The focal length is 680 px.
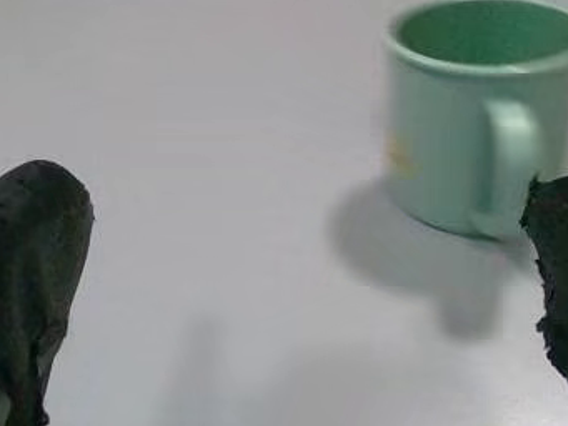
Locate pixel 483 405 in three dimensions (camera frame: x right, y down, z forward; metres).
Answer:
(0.065, 0.062, 0.228)

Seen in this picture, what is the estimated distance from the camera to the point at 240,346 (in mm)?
257

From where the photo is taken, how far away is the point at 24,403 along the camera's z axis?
75 millimetres

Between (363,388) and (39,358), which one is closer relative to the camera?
(39,358)

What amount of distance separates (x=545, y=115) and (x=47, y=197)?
0.706ft

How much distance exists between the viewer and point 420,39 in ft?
0.982

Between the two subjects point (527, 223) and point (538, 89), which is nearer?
point (527, 223)

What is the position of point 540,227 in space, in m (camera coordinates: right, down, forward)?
(0.037, 0.002, 0.099)

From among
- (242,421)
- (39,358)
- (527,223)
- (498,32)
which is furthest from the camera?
(498,32)

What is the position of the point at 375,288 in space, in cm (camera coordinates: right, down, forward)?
(3.6, 2.9, 27.3)

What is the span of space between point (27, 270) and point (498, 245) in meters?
0.237

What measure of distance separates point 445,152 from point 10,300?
221mm

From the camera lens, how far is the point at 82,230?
99 mm

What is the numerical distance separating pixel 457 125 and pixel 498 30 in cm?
7.1

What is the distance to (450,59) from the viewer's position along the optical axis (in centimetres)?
31.0

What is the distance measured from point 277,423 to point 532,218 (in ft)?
0.495

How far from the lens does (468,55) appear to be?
0.309 metres

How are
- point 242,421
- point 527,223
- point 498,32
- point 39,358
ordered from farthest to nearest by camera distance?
point 498,32 → point 242,421 → point 527,223 → point 39,358

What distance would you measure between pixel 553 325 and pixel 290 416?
0.490ft

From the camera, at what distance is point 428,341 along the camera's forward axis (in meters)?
0.250

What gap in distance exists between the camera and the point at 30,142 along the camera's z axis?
0.394m

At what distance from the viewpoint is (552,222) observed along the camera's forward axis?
0.096m

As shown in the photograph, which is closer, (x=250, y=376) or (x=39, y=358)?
(x=39, y=358)
